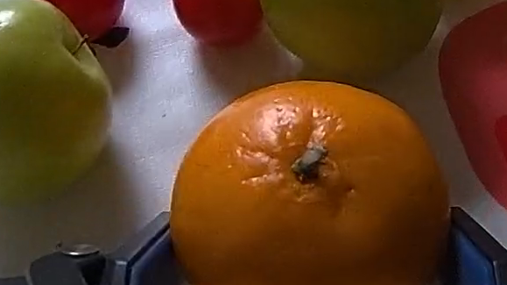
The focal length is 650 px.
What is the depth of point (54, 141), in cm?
15.4
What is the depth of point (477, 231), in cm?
12.1
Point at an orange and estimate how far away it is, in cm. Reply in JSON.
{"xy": [311, 198], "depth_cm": 11.4}
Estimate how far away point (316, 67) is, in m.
0.182
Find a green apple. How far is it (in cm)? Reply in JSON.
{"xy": [14, 96], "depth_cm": 14.7}
